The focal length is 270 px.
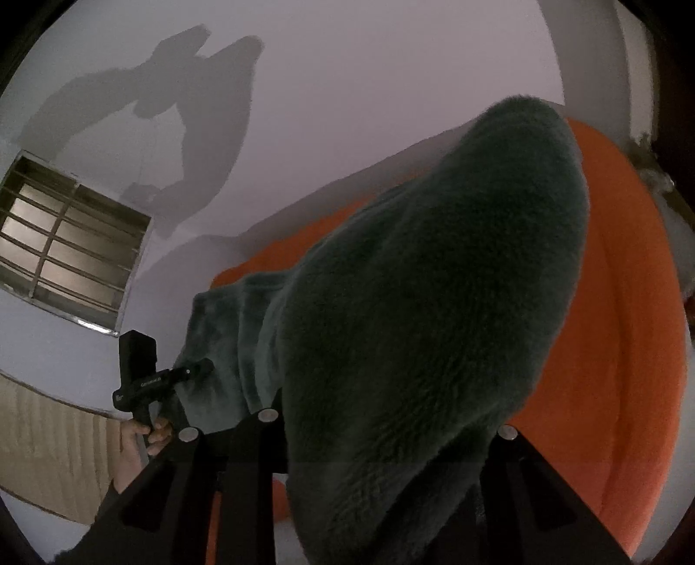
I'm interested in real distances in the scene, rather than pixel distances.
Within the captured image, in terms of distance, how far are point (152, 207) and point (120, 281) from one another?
1.081 ft

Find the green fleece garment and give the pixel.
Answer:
(434,304)

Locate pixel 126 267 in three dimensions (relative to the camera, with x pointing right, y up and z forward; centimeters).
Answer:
(-87.4, 9.5, 80.0)

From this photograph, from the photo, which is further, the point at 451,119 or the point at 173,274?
the point at 173,274

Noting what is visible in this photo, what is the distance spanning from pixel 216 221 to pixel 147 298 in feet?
1.42

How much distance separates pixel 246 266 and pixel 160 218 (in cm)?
48.8

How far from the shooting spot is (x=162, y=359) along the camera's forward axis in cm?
89.7

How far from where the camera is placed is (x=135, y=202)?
31.98 inches

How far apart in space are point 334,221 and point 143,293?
0.84 metres

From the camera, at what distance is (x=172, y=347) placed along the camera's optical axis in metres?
0.94

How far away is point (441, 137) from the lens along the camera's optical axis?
56.9cm

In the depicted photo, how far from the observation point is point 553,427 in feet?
0.84

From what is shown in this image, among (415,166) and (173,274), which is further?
(173,274)

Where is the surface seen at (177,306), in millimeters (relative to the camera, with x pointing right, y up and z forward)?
(-712, -61, 971)

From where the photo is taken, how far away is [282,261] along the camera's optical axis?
0.77m

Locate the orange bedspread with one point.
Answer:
(616,348)

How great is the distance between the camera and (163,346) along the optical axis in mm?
907

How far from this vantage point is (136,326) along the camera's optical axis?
0.83m
